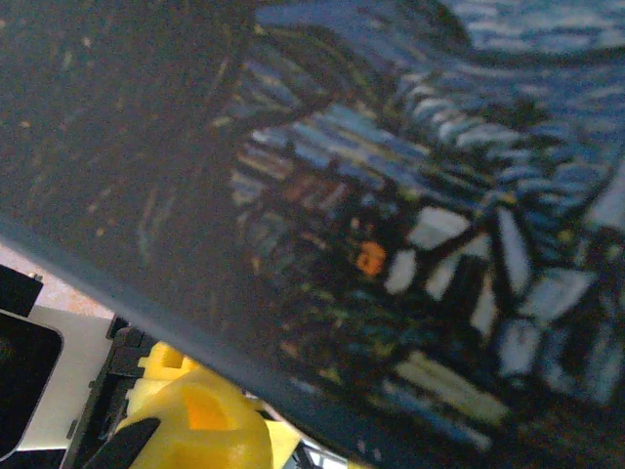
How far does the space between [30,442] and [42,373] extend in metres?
0.034

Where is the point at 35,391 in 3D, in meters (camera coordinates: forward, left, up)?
(0.134, 0.100, -0.057)

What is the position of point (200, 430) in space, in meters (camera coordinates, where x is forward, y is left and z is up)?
(0.060, 0.018, -0.032)

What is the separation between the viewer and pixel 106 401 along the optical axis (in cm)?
14.3

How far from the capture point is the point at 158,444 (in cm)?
5.6

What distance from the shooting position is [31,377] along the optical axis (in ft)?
0.435

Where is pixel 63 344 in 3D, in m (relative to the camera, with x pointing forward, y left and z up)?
(0.149, 0.100, -0.045)

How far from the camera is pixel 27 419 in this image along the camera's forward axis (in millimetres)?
134

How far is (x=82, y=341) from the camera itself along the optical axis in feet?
0.502

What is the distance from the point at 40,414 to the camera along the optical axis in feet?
0.469

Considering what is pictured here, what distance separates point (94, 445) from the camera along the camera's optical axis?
0.138 meters

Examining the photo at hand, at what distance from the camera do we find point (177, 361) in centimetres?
13.8

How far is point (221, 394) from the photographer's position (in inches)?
2.77

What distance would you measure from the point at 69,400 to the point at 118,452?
12.1 cm
